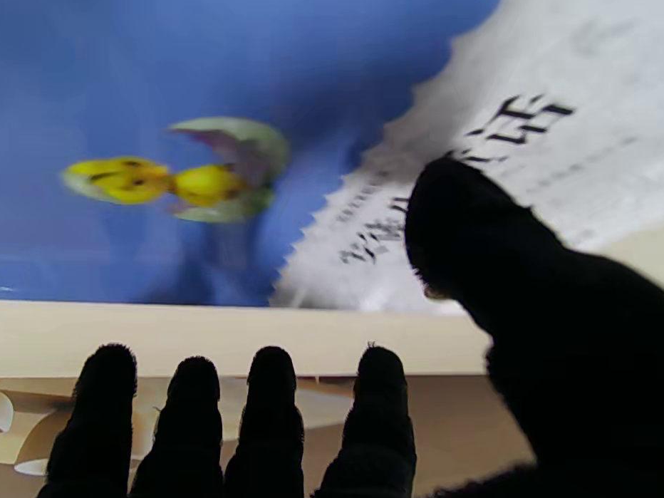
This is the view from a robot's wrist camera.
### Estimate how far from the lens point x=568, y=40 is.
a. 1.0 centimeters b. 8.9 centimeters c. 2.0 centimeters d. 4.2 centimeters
b

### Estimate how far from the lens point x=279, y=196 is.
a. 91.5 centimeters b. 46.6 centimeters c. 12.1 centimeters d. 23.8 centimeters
c

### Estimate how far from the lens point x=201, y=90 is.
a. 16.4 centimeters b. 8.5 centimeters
b

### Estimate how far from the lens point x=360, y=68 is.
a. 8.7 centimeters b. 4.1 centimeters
a

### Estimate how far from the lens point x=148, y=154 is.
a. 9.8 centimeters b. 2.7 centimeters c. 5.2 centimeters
a

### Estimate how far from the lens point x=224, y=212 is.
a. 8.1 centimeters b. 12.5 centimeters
b

